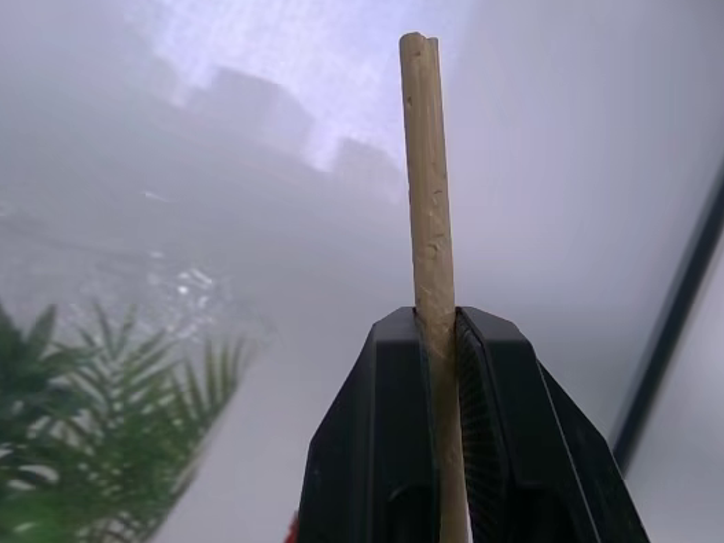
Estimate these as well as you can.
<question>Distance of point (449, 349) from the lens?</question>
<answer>92 millimeters.</answer>
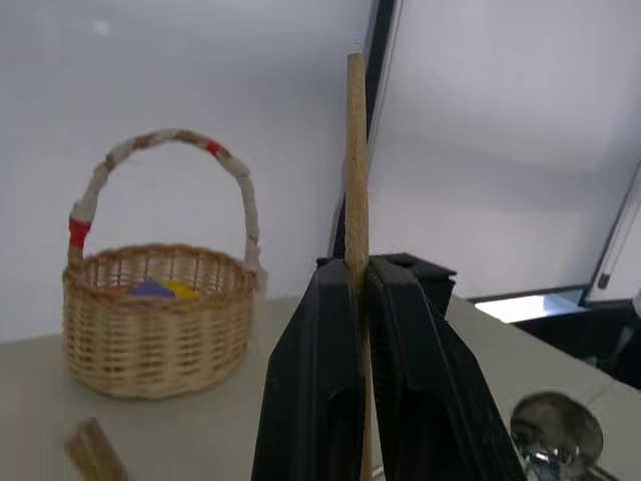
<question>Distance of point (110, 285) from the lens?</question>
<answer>477 millimeters.</answer>
